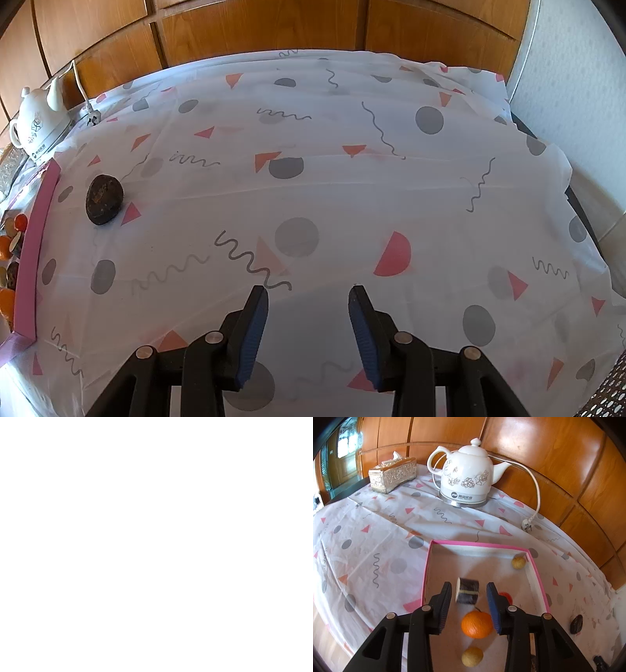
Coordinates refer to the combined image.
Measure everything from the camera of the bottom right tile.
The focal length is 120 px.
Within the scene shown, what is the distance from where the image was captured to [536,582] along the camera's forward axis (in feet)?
0.619

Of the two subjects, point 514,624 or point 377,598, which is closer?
point 514,624

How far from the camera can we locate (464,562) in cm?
20.4

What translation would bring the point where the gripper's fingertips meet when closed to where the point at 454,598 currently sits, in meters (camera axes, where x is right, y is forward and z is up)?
(-0.020, 0.034, -0.029)

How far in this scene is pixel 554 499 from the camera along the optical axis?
1.022 ft

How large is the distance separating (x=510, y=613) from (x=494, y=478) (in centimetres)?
33.2

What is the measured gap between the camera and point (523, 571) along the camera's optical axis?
8.69 inches

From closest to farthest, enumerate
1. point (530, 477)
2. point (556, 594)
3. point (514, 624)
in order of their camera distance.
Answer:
point (514, 624), point (556, 594), point (530, 477)

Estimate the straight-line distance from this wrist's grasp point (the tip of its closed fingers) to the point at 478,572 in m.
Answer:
0.071

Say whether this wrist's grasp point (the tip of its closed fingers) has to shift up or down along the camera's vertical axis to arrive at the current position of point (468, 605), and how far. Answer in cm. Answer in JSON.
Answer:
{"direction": "down", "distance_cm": 3.9}

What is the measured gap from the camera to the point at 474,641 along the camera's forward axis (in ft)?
0.430

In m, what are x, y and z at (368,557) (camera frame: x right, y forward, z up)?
(-0.189, 0.168, -0.007)

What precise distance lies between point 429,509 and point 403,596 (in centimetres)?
22.0

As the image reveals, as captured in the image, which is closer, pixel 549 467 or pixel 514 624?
pixel 514 624

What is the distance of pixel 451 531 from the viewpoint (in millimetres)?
244

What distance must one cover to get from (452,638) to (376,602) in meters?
0.122

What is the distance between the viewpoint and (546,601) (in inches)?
6.24

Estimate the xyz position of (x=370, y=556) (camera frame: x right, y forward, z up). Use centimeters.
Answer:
(-18.5, 17.1, -0.4)

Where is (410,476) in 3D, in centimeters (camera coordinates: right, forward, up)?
(-22.9, 35.9, 30.2)

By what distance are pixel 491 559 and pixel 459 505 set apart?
183 millimetres

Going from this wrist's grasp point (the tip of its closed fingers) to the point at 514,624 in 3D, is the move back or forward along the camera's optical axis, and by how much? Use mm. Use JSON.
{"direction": "back", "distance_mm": 69}

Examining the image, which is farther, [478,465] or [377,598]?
[478,465]

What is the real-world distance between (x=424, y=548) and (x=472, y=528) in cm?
11.3

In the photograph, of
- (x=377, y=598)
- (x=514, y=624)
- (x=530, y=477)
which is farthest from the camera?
(x=530, y=477)

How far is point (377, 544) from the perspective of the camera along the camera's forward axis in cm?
18.9

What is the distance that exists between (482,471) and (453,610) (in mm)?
301

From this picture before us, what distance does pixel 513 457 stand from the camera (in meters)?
0.281
